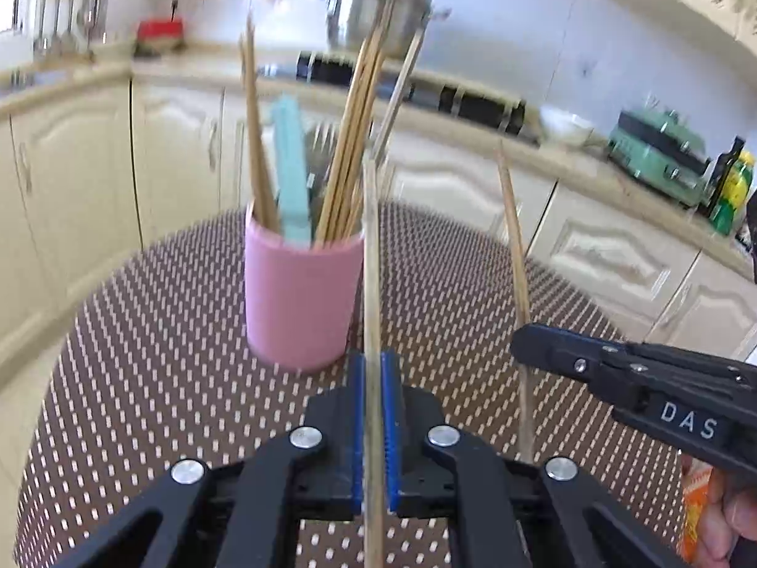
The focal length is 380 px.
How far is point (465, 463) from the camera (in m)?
0.067
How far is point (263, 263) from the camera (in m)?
0.224
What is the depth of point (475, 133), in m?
0.696
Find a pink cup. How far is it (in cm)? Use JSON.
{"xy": [301, 291], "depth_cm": 22.5}
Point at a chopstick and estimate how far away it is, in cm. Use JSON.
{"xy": [263, 205], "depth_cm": 22.9}
